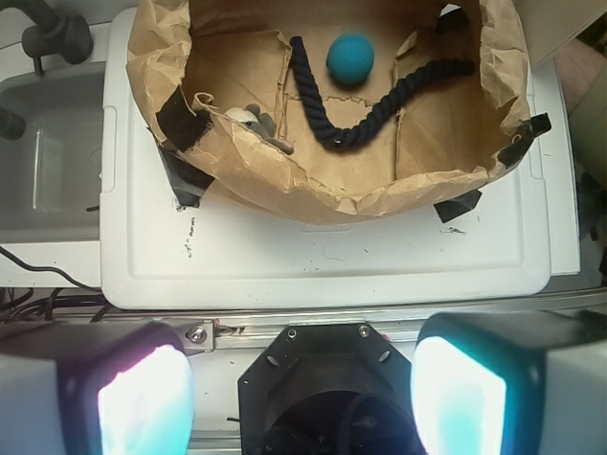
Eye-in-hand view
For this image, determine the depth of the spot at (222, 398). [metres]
0.280 m
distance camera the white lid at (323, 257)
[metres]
0.284 m
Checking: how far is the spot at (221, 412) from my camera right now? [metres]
0.280 m
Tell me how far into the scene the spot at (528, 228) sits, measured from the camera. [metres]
0.286 m
